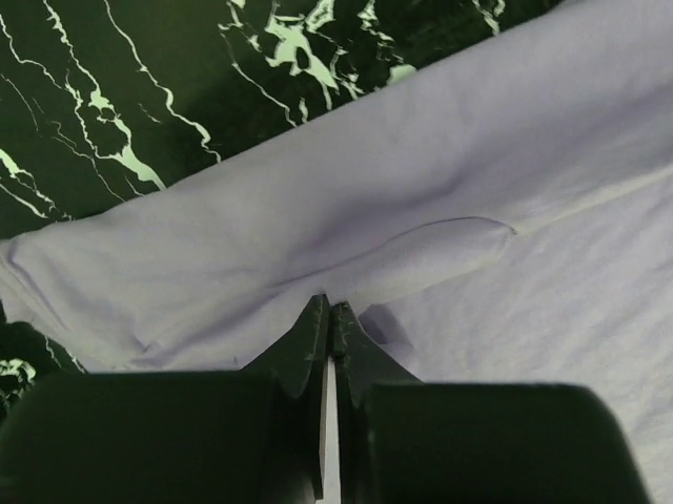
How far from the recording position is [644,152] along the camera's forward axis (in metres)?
0.17

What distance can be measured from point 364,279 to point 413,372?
2.67 inches

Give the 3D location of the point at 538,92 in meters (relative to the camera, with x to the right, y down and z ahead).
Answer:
(0.084, -0.068, 0.170)

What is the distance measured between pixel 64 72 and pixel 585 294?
0.893 feet

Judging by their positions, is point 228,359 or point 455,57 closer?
point 455,57

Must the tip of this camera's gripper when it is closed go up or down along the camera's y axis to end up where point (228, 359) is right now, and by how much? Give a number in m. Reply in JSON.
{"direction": "down", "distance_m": 0.036}

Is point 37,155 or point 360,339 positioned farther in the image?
point 37,155

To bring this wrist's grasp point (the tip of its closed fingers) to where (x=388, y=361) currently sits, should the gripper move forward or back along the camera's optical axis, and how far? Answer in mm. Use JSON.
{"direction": "back", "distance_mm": 60}

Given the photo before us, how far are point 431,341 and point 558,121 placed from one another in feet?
0.39

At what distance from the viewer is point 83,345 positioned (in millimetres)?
219

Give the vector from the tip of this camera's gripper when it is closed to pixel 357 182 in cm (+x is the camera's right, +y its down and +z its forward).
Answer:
(1.1, -5.3, 4.1)

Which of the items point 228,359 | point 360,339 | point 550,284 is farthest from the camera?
point 228,359

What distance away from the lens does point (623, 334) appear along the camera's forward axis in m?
0.20

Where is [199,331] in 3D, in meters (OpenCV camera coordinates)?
(-0.074, 0.040, 0.219)

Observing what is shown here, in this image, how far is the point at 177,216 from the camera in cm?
19.6

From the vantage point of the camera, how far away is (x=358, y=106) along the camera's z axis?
0.18 meters

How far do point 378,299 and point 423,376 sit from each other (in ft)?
0.20

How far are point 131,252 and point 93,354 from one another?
6.8 cm

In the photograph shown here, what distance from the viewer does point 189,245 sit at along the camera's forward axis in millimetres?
202

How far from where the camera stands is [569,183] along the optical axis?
0.566 feet

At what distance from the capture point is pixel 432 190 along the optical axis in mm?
188

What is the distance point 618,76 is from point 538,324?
0.379 ft

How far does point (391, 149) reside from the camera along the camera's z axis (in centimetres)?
18.4

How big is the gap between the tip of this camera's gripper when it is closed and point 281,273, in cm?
6.4

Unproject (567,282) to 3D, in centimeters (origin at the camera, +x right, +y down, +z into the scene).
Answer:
(11.0, 1.3, 19.5)

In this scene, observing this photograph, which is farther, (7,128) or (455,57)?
(7,128)

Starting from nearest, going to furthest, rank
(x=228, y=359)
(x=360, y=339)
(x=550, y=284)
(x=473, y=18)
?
1. (x=360, y=339)
2. (x=473, y=18)
3. (x=550, y=284)
4. (x=228, y=359)
